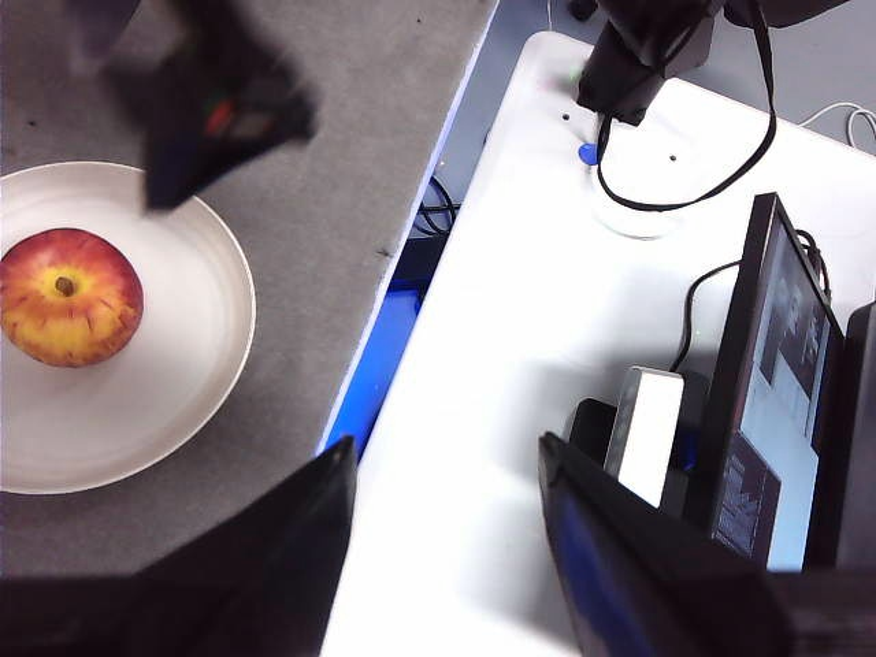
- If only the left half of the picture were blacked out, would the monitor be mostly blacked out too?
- No.
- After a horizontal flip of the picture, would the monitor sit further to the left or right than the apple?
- Left.
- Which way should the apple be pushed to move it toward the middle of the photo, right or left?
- Right.
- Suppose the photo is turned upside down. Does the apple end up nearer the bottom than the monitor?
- Yes.
